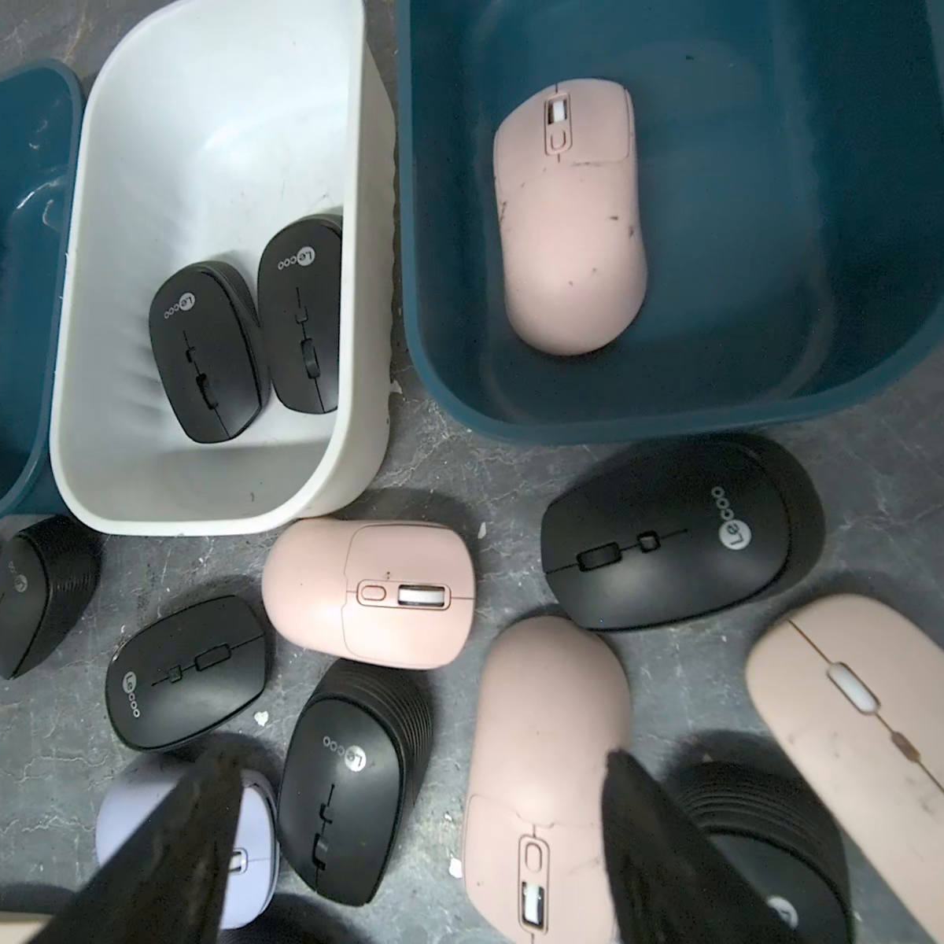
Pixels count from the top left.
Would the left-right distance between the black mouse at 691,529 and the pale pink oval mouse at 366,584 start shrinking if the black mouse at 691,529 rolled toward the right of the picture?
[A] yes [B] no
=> [B] no
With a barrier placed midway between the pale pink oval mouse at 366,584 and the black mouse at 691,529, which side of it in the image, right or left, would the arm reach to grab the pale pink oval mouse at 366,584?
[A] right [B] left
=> [B] left
